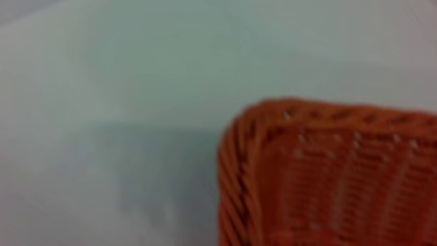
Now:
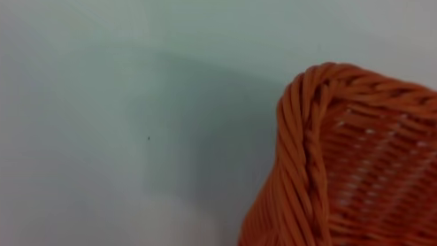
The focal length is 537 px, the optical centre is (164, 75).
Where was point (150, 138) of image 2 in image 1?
[146, 238]
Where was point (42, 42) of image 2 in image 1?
[15, 177]
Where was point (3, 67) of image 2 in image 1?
out of view
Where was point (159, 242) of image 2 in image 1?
out of view
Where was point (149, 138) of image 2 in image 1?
[144, 238]
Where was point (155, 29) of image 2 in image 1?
[121, 124]
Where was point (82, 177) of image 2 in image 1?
out of view
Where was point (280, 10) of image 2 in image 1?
[238, 60]
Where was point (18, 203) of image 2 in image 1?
out of view
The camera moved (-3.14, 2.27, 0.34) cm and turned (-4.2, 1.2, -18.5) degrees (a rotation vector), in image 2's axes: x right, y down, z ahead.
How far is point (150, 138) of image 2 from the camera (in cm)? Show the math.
Match in image 1: (146, 238)
Lens distortion: small
Without the rotation = (146, 238) rotated by (4.2, -1.2, 18.5) degrees = (92, 181)
Shift in x = 92 - 150 = -58 px
Pixels from centre = 92 - 164 = -72 px
Depth = (focal length * move right - pixels from centre * move ahead) / shift = (537 * (-3.14) - (-72) * 0.34) / (-58) = (-1686.18 - (-24.48)) / (-58) = -1661.7 / (-58) = 28.7 cm
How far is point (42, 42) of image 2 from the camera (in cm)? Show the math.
Match in image 1: (15, 177)
Lens distortion: small
Without the rotation = (15, 177) rotated by (4.2, -1.2, 18.5) degrees = (-14, 84)
Shift in x = -14 - 42 = -56 px
Pixels from centre = -14 - 164 = -178 px
Depth = (focal length * move right - pixels from centre * move ahead) / shift = (537 * (-3.14) - (-178) * 0.34) / (-56) = (-1686.18 - (-60.52)) / (-56) = -1625.66 / (-56) = 29.0 cm
